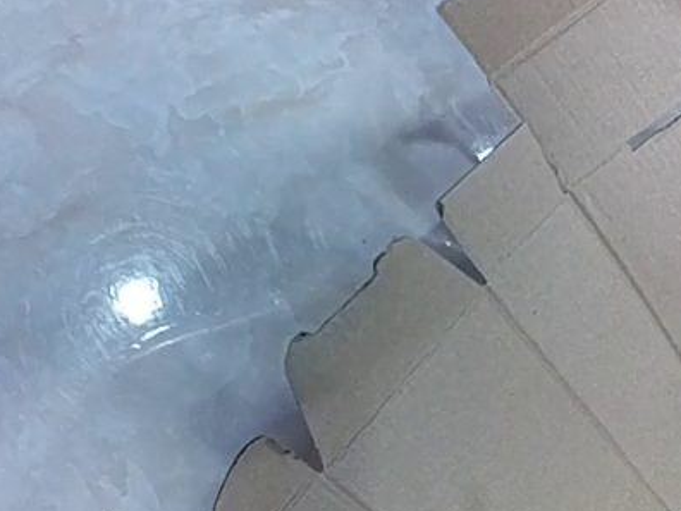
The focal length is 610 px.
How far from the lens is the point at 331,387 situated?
0.201 metres

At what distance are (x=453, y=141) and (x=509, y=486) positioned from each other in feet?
0.495

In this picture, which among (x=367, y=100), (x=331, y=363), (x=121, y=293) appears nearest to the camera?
(x=331, y=363)

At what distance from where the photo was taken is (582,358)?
0.769 ft

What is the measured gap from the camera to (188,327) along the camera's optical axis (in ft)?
0.752

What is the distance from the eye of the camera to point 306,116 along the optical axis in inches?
10.03

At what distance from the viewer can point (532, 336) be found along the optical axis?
0.227 metres

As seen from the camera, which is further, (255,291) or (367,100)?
(367,100)

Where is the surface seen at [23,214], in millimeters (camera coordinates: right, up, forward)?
(-128, 17, 223)

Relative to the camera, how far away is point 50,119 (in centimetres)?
23.1

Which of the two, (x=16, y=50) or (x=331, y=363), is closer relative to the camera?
(x=331, y=363)

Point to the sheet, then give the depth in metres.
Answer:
(635, 257), 0.226 metres

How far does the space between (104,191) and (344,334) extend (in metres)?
0.114

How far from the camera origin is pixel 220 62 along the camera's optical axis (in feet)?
0.824

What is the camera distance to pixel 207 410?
22.5 centimetres

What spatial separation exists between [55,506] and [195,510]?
2.21 inches

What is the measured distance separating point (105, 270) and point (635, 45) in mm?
215

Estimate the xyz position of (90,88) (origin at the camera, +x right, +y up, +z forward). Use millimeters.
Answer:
(-106, 71, 237)
